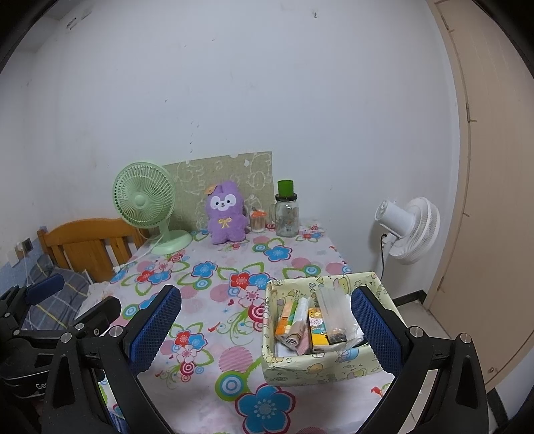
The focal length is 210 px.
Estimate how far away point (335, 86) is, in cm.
62.8
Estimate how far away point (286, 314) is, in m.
0.314
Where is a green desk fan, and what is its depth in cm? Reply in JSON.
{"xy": [143, 187], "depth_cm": 52.3}
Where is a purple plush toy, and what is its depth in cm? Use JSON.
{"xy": [227, 223], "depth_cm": 67.9}
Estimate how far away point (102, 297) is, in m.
0.429
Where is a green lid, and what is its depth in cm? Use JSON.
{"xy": [286, 184], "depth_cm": 64.2}
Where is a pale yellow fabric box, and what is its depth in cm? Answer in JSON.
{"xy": [354, 362], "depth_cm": 20.0}
